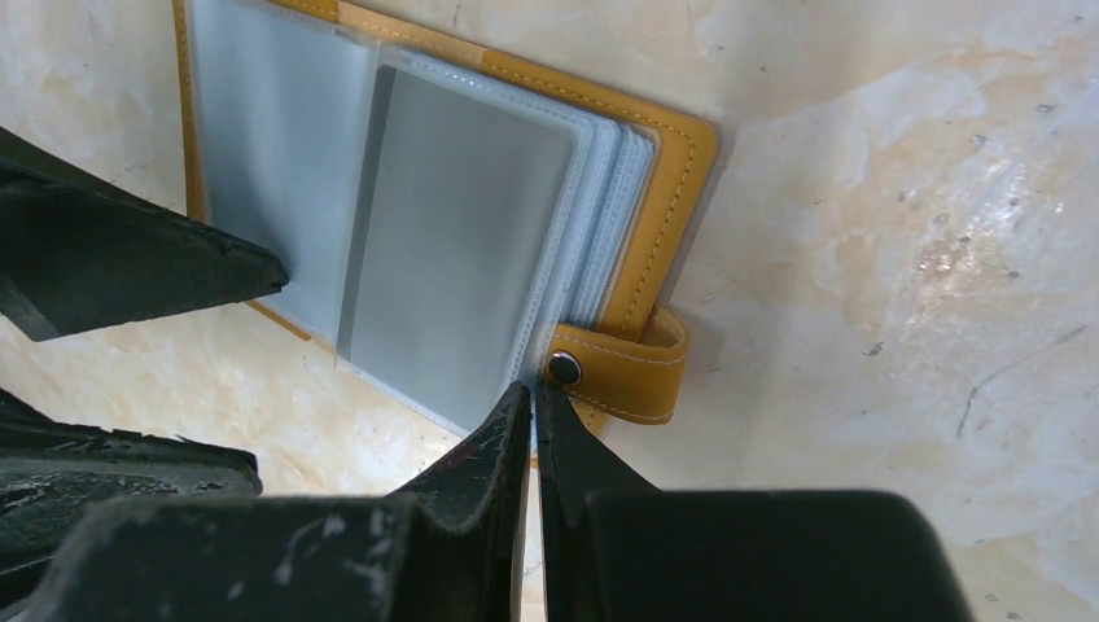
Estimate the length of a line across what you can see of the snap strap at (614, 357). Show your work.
Real size ≈ 3.2 cm
Opposite edges: (551, 341), (682, 374)
Size in pixels = √((682 - 551)² + (374 - 341)²) = 135 px
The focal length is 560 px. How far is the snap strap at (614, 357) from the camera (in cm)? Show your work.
Distance = focal length × real size / size in pixels = 560 × 3.2 / 135 = 13.3 cm
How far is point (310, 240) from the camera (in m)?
0.169
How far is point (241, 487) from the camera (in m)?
0.120
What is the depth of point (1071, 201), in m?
0.099
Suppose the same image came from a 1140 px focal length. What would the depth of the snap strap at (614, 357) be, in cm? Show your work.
Distance = focal length × real size / size in pixels = 1140 × 3.2 / 135 = 27.0 cm
